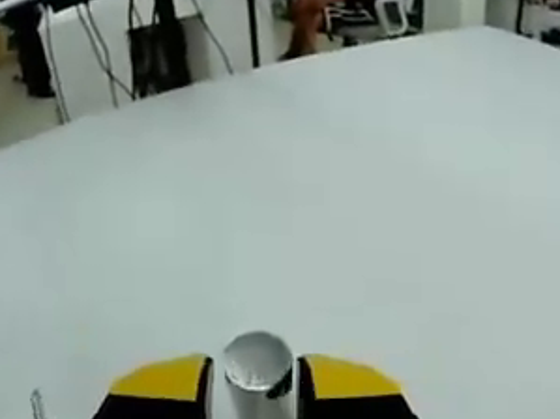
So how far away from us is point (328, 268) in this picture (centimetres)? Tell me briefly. In this image, the depth of point (328, 268) is roughly 22.0cm.
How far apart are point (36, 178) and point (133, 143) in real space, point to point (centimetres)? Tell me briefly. The actual distance between point (36, 178) and point (133, 143) is close to 10.1cm.
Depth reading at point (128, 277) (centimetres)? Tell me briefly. Along the camera's viewing axis, point (128, 277) is 21.8cm out.
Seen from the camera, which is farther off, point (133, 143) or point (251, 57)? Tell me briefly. Of the pair point (133, 143) and point (251, 57), the one farther out is point (251, 57).
